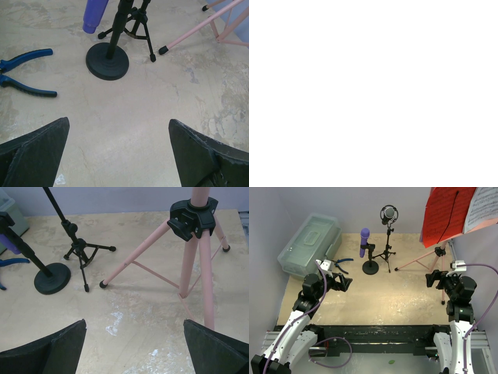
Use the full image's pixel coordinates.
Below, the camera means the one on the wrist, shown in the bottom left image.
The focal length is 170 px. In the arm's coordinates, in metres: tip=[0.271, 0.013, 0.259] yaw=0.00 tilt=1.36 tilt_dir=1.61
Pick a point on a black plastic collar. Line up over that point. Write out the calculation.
Black plastic collar: at (192, 216)
Where the gripper would land: (154, 369)
Offset right in the picture ≈ 0.071 m
Offset up in the picture ≈ 0.123 m
Picture right, in the arm's axes = (cos(yaw), sin(yaw)) = (cos(0.00), sin(0.00)) = (1.000, 0.000)
Picture up, in the arm's axes = (-sin(yaw), cos(yaw)) = (0.000, 1.000)
Move = offset right × picture right + offset up × picture up = 0.071 × (1.000, 0.000) + 0.123 × (0.000, 1.000) = (0.071, 0.123) m
Target = tip + move = (0.271, 0.013) + (0.071, 0.123) = (0.342, 0.136) m
Length of the move = √(0.071² + 0.123²) = 0.142 m
Lined up before the move (within 0.02 m)? 0.142 ≥ 0.02, so no
